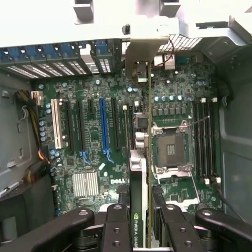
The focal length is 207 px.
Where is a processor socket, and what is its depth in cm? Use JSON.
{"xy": [169, 149], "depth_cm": 37.0}
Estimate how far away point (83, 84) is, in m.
0.362
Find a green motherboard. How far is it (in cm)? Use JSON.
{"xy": [92, 131], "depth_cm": 36.6}
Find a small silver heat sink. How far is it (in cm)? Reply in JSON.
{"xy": [85, 184], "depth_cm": 36.7}
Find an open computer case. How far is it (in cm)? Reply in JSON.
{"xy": [246, 131], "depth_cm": 29.6}
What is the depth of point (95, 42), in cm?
24.2
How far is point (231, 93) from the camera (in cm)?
33.0
